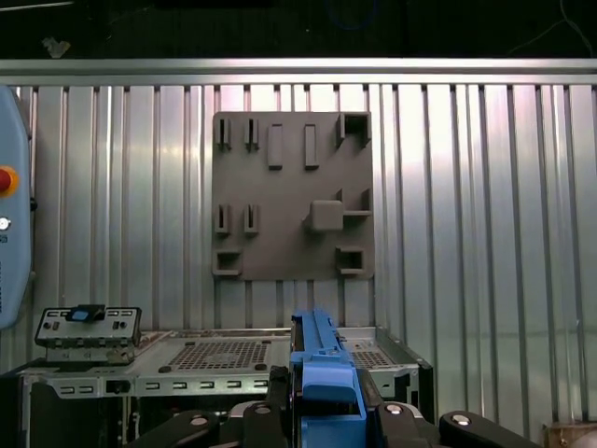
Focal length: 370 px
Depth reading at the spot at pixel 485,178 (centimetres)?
49.4 cm
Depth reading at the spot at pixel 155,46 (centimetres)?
130.4 cm
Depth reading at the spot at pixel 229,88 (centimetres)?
48.7 cm
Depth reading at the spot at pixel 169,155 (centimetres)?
48.0 cm
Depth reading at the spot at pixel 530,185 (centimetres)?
49.6 cm
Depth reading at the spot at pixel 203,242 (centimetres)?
47.5 cm
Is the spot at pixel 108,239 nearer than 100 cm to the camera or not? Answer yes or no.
Yes
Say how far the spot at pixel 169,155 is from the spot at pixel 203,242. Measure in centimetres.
12.2 cm
